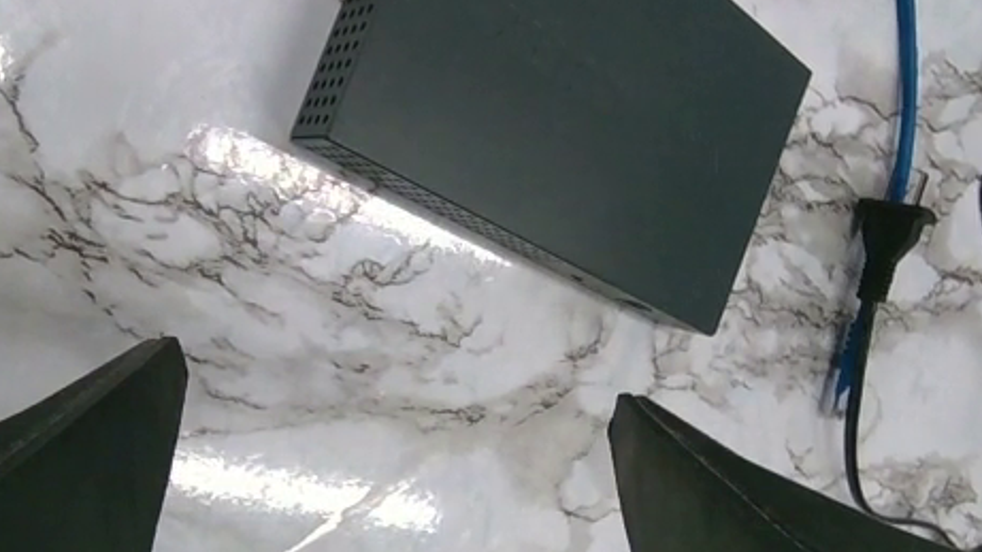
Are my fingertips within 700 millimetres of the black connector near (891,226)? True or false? True
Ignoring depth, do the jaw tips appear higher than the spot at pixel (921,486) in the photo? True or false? True
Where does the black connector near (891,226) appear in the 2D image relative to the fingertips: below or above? Above
